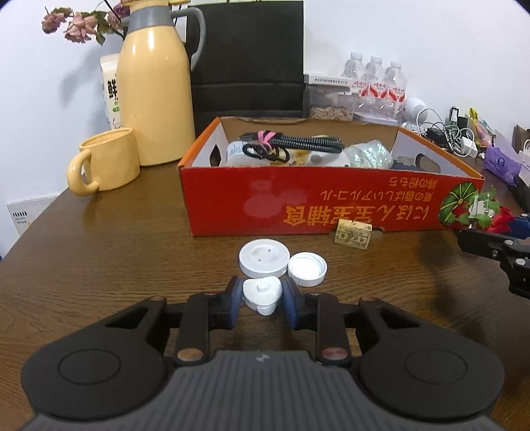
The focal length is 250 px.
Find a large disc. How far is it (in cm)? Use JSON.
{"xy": [264, 258], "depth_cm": 19.2}
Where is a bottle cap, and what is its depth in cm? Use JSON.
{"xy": [307, 268], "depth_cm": 18.3}
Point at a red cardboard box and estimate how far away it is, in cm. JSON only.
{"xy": [298, 201], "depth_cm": 20.8}
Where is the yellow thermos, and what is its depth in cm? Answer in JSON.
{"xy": [155, 96], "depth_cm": 34.0}
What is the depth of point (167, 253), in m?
0.212
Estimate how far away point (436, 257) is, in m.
0.198
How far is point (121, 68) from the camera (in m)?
0.304
